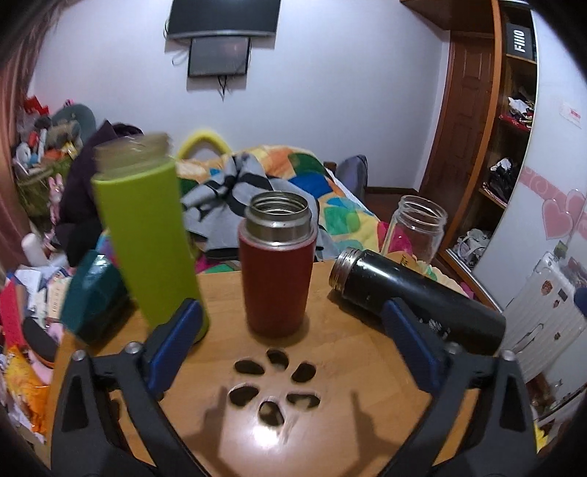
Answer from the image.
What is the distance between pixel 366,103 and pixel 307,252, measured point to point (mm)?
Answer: About 1925 mm
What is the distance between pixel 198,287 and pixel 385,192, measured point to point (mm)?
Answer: About 2352 mm
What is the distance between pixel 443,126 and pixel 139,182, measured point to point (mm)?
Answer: About 2562 mm
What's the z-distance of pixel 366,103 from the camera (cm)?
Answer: About 159 cm
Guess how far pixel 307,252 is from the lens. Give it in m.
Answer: About 0.16 m
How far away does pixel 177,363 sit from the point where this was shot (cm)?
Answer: About 8 cm
